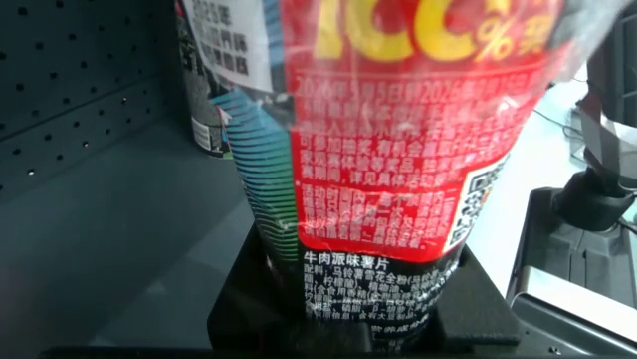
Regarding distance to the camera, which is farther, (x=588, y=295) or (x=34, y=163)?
(x=588, y=295)

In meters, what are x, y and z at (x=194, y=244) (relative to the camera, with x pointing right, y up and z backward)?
(-0.103, -0.050, -0.270)

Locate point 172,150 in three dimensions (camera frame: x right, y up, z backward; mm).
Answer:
(-151, 35, -336)

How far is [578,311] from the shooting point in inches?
15.16

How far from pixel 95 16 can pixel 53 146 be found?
0.352 feet

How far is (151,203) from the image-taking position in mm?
287

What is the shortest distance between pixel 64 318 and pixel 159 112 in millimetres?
213

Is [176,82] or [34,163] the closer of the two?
[34,163]

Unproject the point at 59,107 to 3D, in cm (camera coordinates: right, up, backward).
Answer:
(-20.2, 6.0, -25.1)

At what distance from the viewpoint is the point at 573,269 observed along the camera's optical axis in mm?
425

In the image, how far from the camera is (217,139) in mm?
331

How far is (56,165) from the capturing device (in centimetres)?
27.1

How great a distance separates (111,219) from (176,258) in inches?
2.56

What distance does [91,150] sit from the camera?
293mm

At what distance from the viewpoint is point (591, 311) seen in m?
0.39

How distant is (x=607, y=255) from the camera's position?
440 millimetres

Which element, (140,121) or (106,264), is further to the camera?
(140,121)

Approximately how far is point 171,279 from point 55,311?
0.235 feet

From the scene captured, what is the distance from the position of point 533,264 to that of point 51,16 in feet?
1.83

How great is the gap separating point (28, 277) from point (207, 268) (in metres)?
0.12

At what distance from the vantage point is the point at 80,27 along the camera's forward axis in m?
0.23
